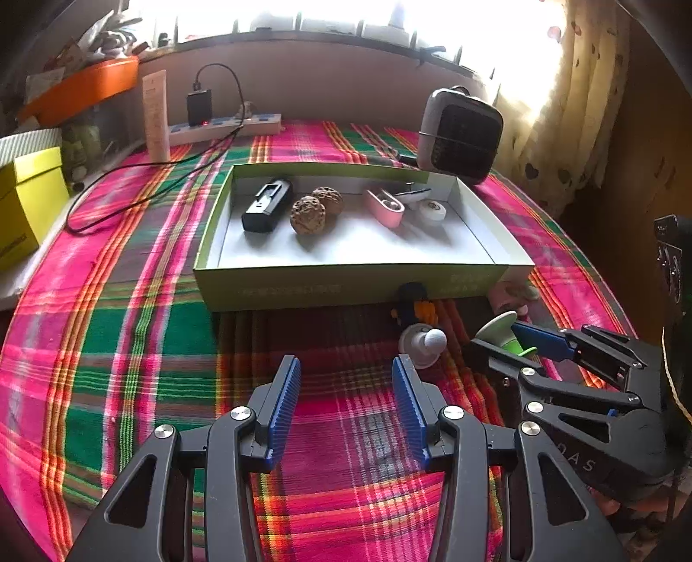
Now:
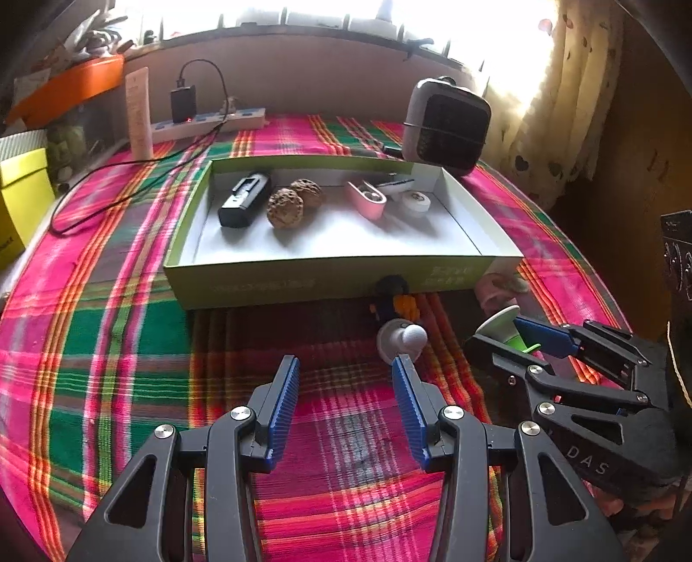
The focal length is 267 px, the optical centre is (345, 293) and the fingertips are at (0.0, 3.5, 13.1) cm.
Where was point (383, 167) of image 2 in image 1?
[400, 176]
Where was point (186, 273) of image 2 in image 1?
[213, 275]
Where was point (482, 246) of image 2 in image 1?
[495, 254]
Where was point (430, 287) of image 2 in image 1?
[447, 294]
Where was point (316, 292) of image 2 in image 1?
[340, 297]
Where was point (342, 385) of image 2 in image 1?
[365, 385]
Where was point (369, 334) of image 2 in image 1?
[391, 338]
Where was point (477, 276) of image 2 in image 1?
[491, 284]
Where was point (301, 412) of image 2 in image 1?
[327, 410]
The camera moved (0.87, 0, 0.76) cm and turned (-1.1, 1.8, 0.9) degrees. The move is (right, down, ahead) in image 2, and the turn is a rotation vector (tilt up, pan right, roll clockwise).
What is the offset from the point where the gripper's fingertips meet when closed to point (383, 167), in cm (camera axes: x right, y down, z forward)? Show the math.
Same point in image 1: (400, 176)
Lens distortion: small
Without the rotation = (400, 176) rotated by (1.1, -1.8, -0.9) degrees = (390, 170)
Disparity in x = 390 - 383 = 7 px, too small to triangulate
Depth by eye ~ 24.7 cm
Right of the camera ~ 3.8 cm
Down from the camera ~ -12.8 cm
Offset = (right, down, depth) - fingertips = (3.8, -12.8, 24.7) - (0.0, 3.5, 13.1) = (3.8, -16.3, 11.6) cm
Between the fingers? no
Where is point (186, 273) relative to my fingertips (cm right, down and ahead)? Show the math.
Same point in image 1: (213, 275)
Lens distortion: too large to triangulate
Depth by eye ~ 11.8 cm
Right of the camera ~ -8.1 cm
Down from the camera ~ -1.1 cm
Offset = (right, down, depth) - fingertips = (-8.1, -1.1, 11.8) - (0.0, 3.5, 13.1) = (-8.1, -4.6, -1.3) cm
Between the fingers? no
